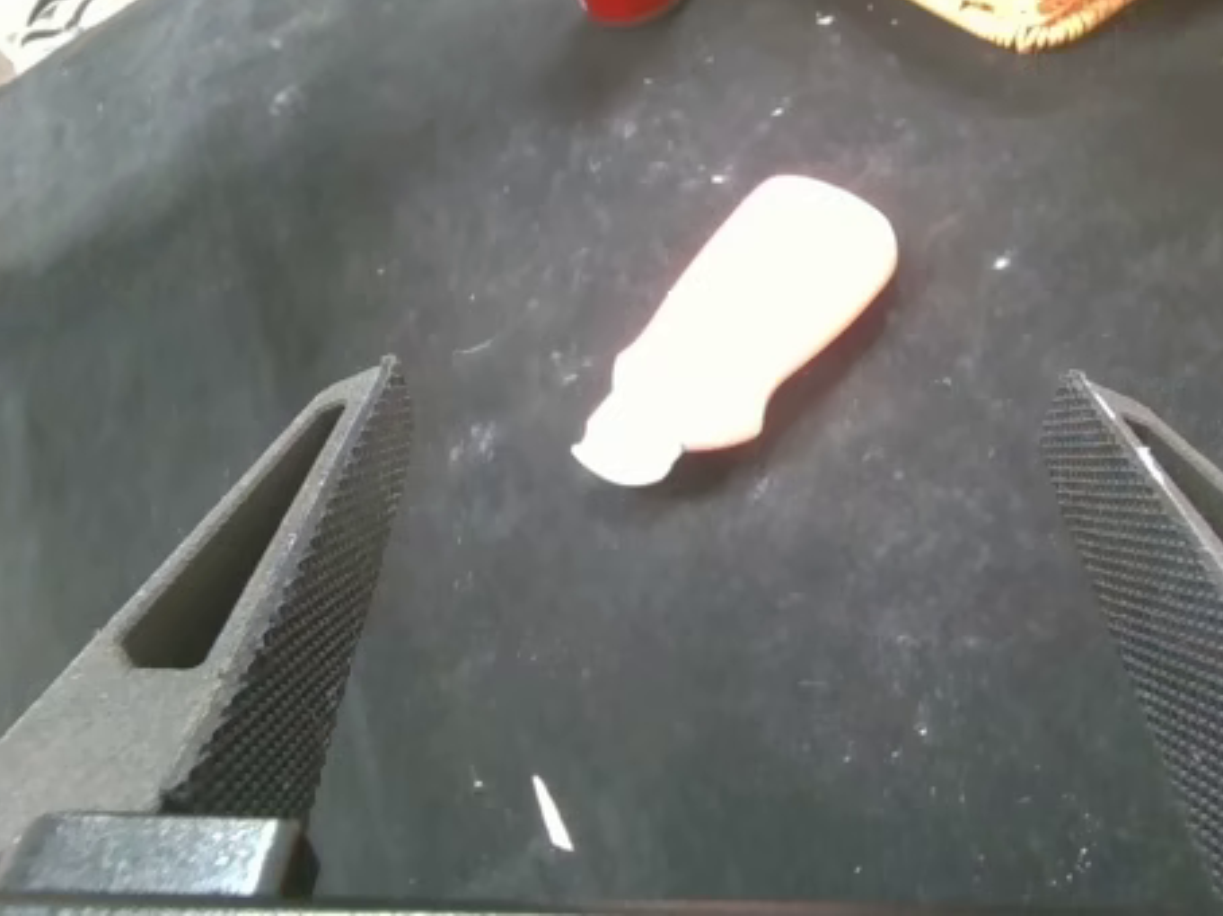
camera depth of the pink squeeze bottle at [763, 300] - 27 cm.
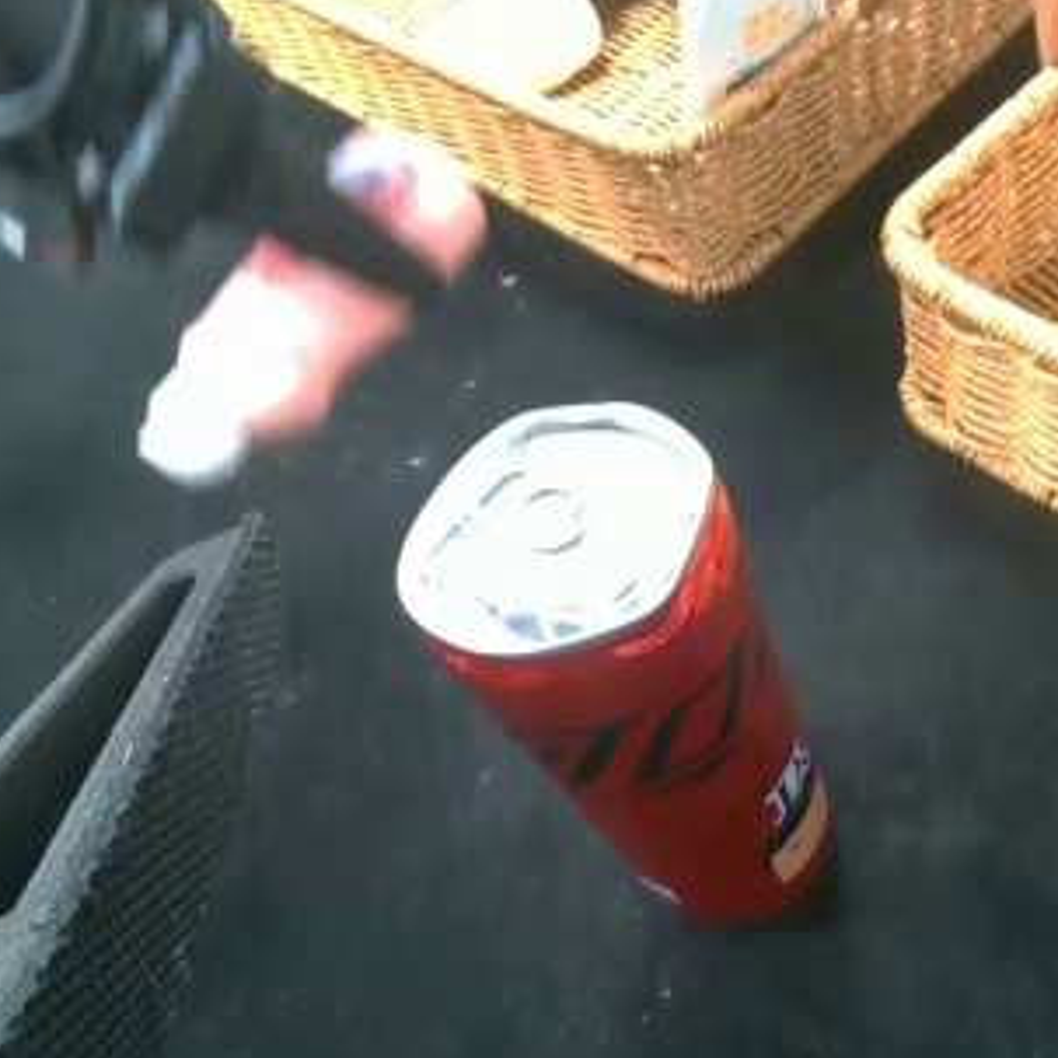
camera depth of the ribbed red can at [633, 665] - 19 cm.
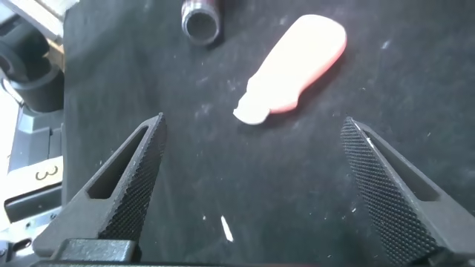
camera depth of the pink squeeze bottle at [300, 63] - 22 cm.
